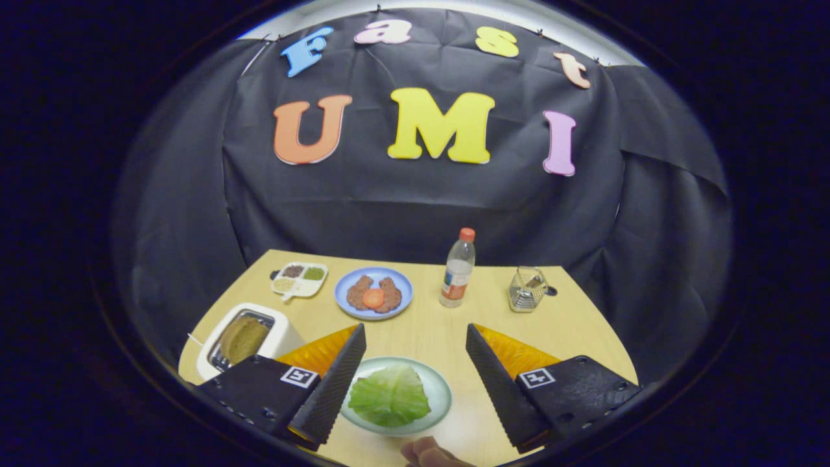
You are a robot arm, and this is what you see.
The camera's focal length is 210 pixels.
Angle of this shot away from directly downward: 65°
